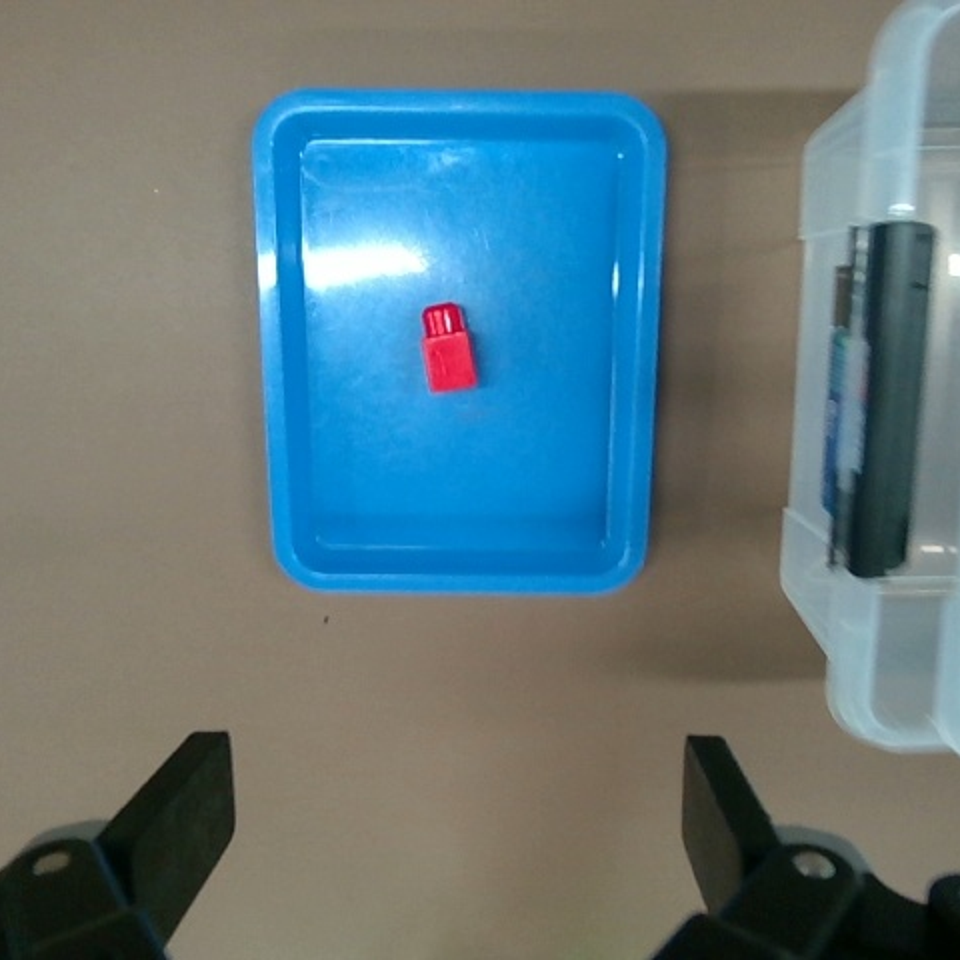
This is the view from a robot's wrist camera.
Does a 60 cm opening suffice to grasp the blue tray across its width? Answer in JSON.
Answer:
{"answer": true}
